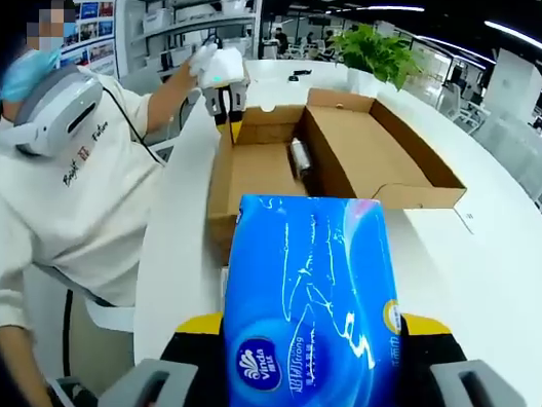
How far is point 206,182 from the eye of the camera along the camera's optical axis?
15.15 inches

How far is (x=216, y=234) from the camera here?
20.8 centimetres

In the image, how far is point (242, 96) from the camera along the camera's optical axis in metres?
0.361

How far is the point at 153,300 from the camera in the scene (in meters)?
0.234

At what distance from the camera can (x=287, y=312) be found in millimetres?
79

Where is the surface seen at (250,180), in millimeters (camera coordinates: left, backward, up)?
(35, -374, 40)

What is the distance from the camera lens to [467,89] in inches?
104.73

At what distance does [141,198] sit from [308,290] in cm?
37.4

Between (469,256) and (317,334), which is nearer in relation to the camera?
(317,334)

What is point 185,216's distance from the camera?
33.1 centimetres

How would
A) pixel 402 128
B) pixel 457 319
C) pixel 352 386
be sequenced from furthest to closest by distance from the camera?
pixel 402 128 > pixel 457 319 > pixel 352 386

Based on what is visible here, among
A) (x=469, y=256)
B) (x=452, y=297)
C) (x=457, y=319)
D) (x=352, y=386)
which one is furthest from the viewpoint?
(x=469, y=256)

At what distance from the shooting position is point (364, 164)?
0.876ft

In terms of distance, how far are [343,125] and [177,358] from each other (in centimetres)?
38.3

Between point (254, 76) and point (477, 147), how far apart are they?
1136mm

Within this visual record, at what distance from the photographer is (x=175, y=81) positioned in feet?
1.286

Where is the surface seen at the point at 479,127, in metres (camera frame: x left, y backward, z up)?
(-2.781, -1.787, 1.148)

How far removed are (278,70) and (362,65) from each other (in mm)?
622

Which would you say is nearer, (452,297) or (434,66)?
(452,297)

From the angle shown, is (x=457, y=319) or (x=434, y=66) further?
(x=434, y=66)

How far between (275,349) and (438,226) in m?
0.372

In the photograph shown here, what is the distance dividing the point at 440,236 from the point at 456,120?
2863mm

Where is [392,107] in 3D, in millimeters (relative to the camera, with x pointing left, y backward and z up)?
(-492, -743, 419)
